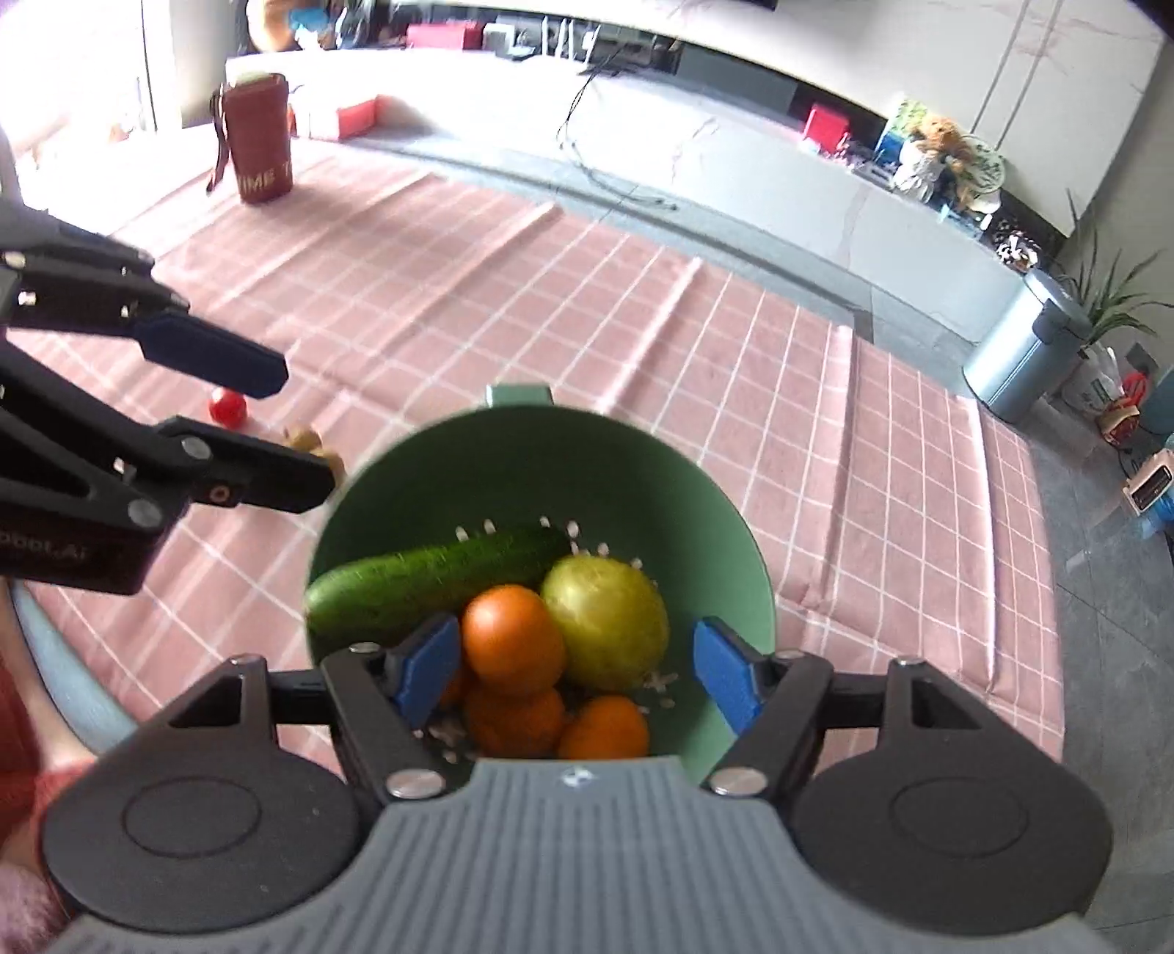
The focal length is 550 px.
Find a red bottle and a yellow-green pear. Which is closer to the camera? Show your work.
Red bottle: at (259, 147), depth ≈ 45.5 cm
Yellow-green pear: at (610, 624), depth ≈ 23.6 cm
Comparison: 23.6 < 45.5
Closer: yellow-green pear
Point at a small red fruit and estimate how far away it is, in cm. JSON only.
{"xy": [228, 408], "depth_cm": 32.1}
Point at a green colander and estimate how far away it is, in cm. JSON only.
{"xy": [720, 529], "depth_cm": 26.4}
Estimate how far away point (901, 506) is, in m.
0.391
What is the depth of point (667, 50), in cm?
139.0
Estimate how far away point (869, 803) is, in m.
0.047
